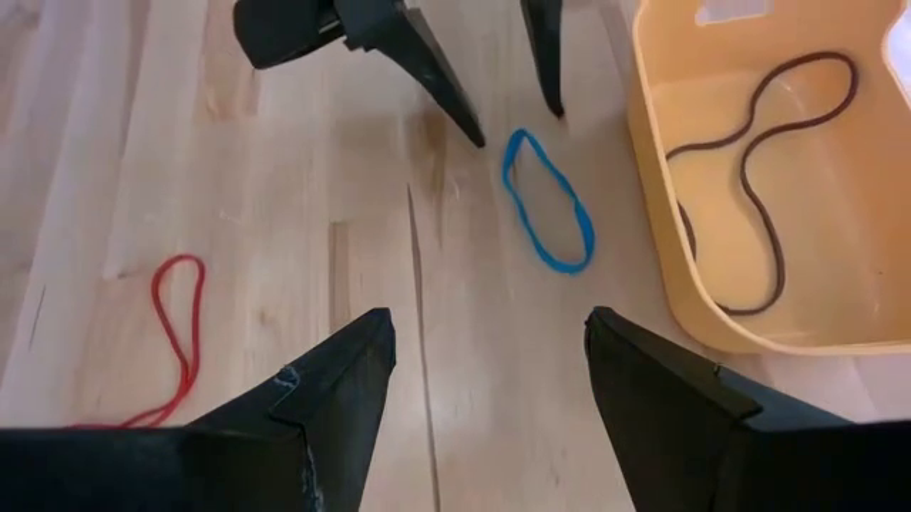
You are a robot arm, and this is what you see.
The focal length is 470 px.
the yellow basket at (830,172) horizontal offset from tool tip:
157 millimeters to the right
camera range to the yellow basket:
204 millimeters
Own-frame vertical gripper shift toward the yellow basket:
up
